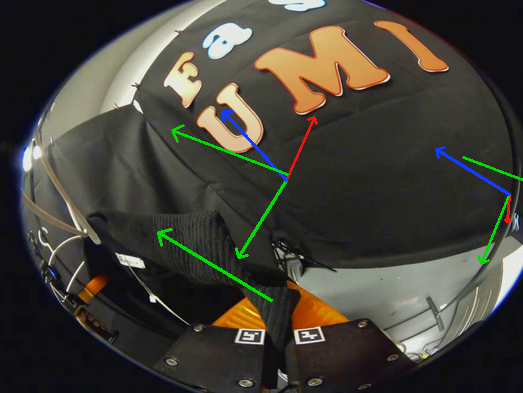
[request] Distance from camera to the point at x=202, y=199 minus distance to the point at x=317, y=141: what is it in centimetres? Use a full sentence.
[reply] Relative to the camera, the point at x=202, y=199 is deeper than the point at x=317, y=141 by 35.6 cm.
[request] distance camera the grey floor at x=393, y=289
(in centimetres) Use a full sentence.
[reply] The photo places the grey floor at x=393, y=289 at a depth of 69.2 cm.
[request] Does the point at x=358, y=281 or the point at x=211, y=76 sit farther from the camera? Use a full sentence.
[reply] Of the point at x=358, y=281 and the point at x=211, y=76, the camera is farther from the point at x=358, y=281.
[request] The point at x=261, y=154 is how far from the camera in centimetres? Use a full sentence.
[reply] In camera coordinates, the point at x=261, y=154 has a depth of 73.5 cm.
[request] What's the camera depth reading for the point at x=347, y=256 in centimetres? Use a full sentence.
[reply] The z-distance from the camera to the point at x=347, y=256 is 95.1 cm.
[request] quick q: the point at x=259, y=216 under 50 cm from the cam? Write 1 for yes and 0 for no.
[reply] 0
